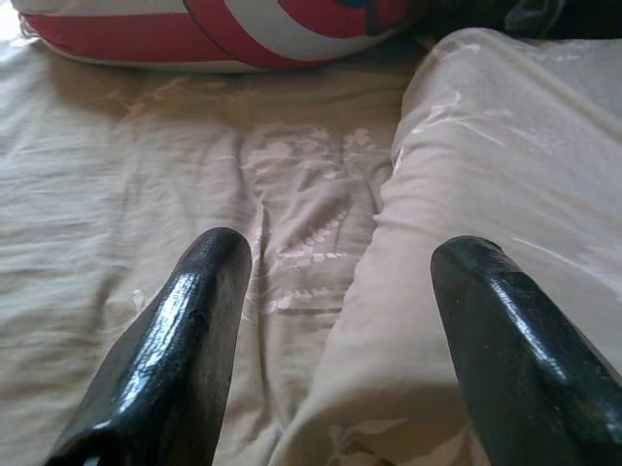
closer to viewer the point at (130, 246) vs the point at (85, 163): the point at (130, 246)
depth to the point at (338, 125): 55.2 centimeters
the point at (223, 132) to the point at (119, 91) straight line: 17.9 centimeters
